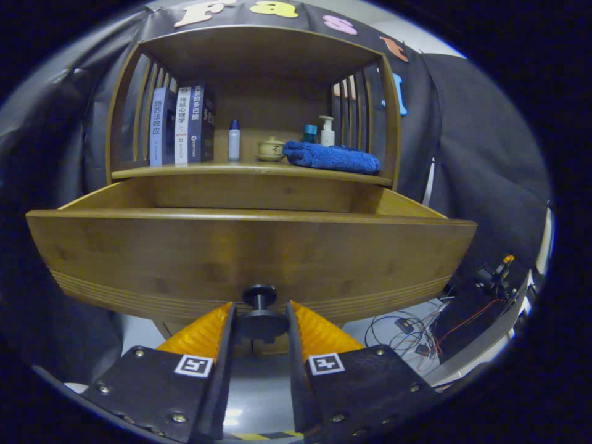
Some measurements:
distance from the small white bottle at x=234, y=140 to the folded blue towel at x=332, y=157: 287 millimetres
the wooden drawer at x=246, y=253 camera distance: 140 millimetres
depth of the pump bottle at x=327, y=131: 565 millimetres
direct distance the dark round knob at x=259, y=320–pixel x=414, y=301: 220 millimetres
